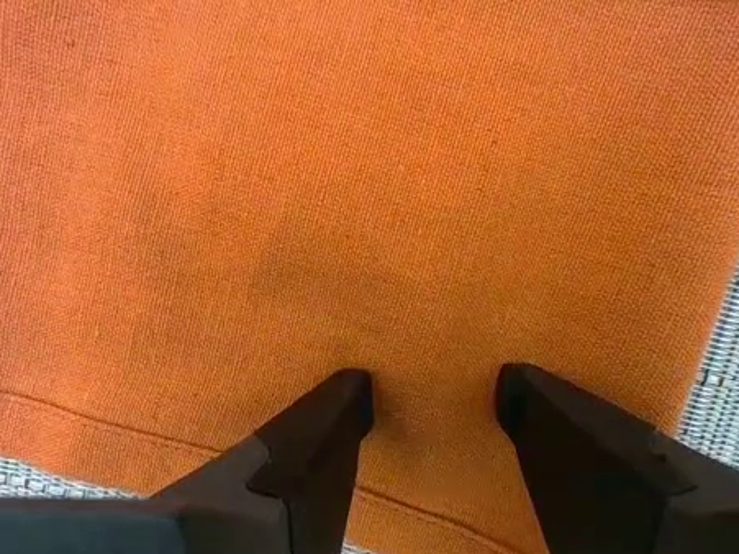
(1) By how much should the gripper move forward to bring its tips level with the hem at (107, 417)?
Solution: Around 0.5 cm forward.
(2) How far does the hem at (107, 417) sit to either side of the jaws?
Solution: Estimate: 7.3 cm to the left.
